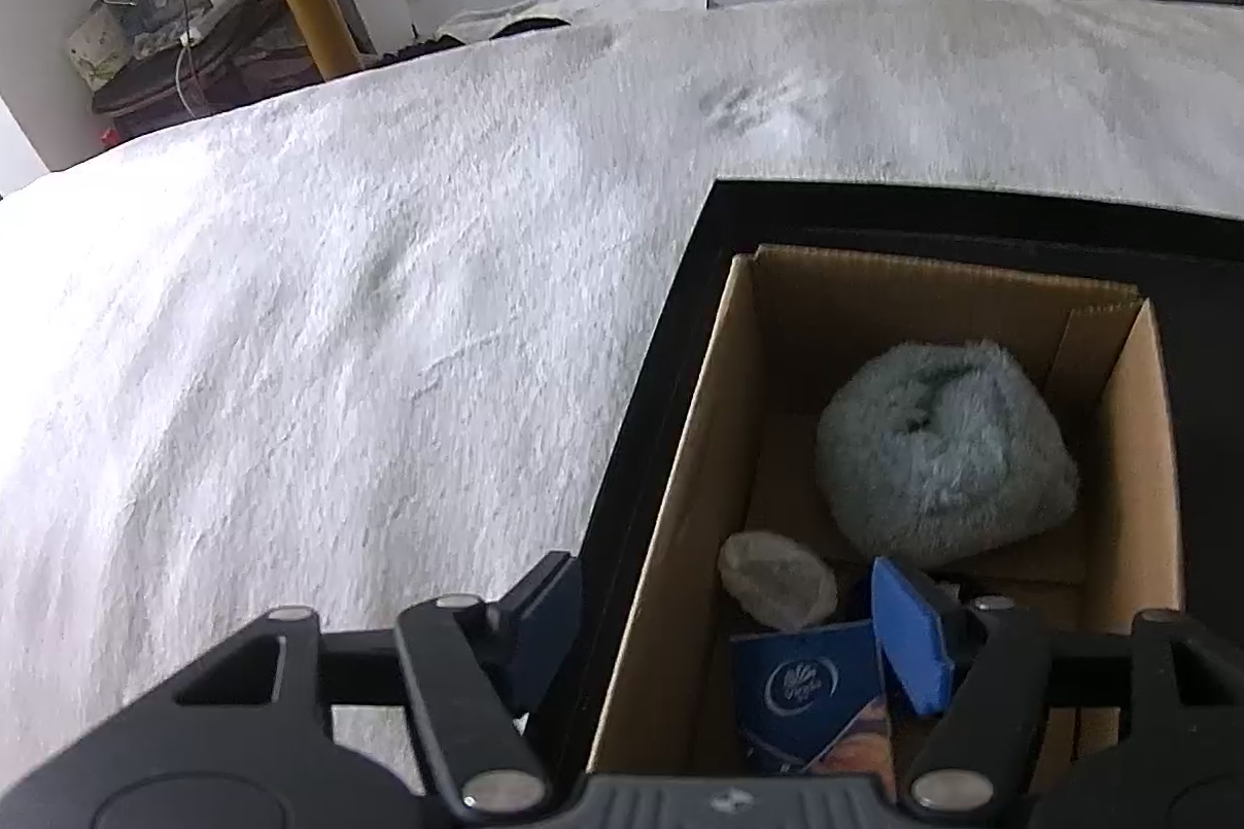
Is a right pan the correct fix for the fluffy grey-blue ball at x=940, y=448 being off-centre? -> yes
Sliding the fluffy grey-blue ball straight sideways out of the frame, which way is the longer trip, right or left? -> left
